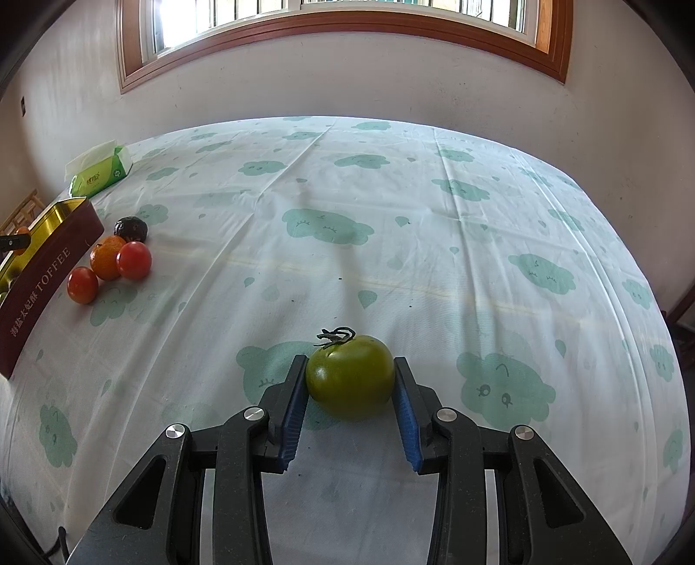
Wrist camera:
Numbering the items starting from the image's right edge, which gets number 1, the dark fruit at (131, 228) or the green tomato at (351, 377)?
Answer:
the green tomato
Should a gripper that must stay clear of the green tomato at (351, 377) avoid moving right from the dark fruit at (131, 228), as seen by the camera?
Answer:
yes
If y grows downward from the top of the photo, does the green tomato at (351, 377) have a bigger y than the dark fruit at (131, 228)?
Answer:
yes
If two balls were rolled at equal speed straight from the camera, one to the green tomato at (351, 377) and one to the dark fruit at (131, 228), which object would be hit later, the green tomato at (351, 377) or the dark fruit at (131, 228)?
Answer:
the dark fruit
